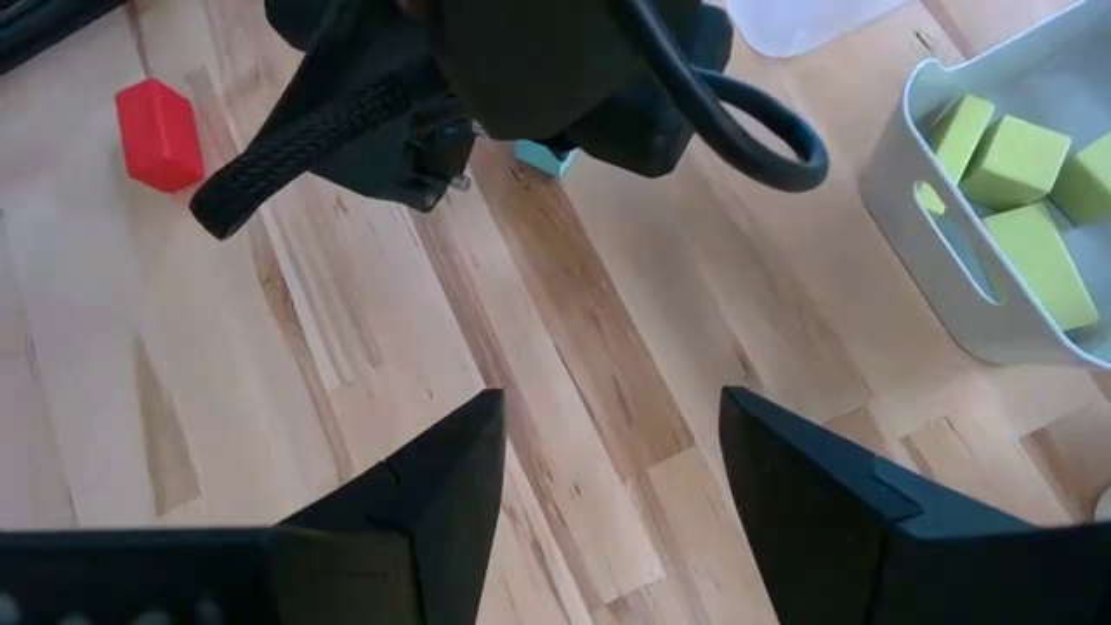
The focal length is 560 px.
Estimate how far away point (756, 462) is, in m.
0.088
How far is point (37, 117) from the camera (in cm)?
40.3
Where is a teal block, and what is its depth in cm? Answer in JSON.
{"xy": [539, 158], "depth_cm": 32.4}
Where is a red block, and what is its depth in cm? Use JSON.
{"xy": [164, 162], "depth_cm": 34.4}
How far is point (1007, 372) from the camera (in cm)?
27.2
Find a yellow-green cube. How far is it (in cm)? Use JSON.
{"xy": [1025, 228], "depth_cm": 26.5}
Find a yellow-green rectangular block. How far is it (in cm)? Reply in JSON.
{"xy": [1082, 190], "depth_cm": 25.9}
